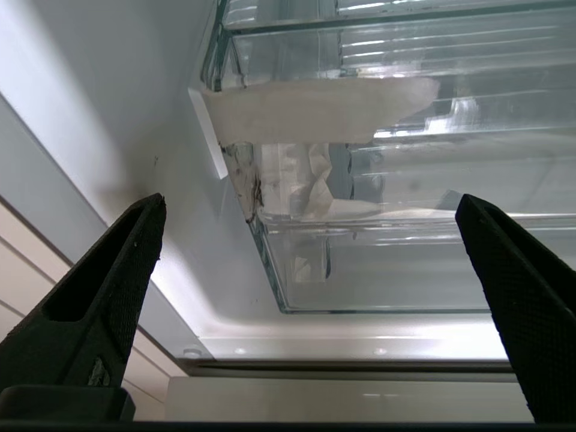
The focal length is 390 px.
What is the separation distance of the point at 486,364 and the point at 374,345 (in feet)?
0.222

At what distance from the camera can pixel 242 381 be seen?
0.239m

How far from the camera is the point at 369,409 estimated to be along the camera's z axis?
0.740 feet

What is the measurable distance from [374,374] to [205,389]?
0.103 meters

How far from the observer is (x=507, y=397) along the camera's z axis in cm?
22.4

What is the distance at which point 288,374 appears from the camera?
9.51 inches

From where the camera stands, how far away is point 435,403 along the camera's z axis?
22.4 centimetres

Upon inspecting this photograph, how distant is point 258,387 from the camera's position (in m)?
0.237

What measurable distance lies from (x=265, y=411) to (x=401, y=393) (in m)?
0.080

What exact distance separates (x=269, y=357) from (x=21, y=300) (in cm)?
14.2

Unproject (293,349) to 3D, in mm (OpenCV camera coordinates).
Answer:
(3, 77, 229)

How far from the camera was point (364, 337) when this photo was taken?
21.9 centimetres

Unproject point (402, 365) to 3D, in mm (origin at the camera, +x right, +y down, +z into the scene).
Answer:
(68, 88, 233)

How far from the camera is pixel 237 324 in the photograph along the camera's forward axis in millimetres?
215

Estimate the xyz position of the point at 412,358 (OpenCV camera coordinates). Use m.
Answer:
(0.072, 0.083, 0.229)

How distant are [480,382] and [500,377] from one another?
1.3 cm

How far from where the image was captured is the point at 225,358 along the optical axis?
243mm
